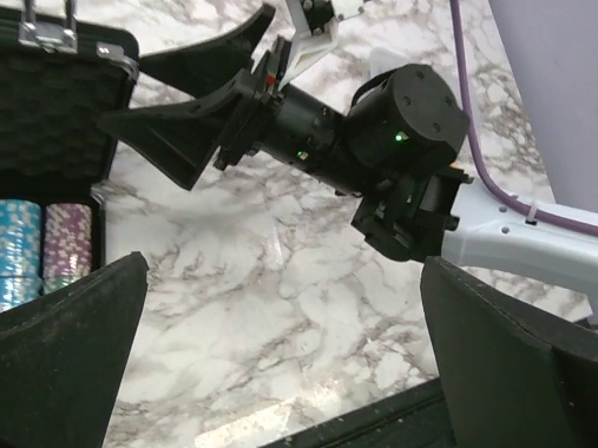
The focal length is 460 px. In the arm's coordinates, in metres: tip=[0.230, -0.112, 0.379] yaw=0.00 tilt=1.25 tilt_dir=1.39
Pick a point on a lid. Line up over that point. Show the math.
Lid: pixel (20, 85)
Going straight down, the gripper lands at: (122, 334)
Error right in the image ≈ -0.106 m
Error up in the image ≈ 0.143 m
Image right, in the arm's axes = (cos(yaw), sin(yaw)) = (cos(0.00), sin(0.00)) = (1.000, 0.000)
Image up, in the arm's axes = (-sin(yaw), cos(yaw)) = (0.000, 1.000)
Move = error right × image right + error up × image up = -0.106 × (1.000, 0.000) + 0.143 × (0.000, 1.000) = (-0.106, 0.143) m
Target = tip + move = (0.230, -0.112) + (-0.106, 0.143) = (0.124, 0.031) m
Distance to move = √((-0.106)² + 0.143²) = 0.178 m
Lined up before moving (within 0.02 m)? 0.178 ≥ 0.02, so no
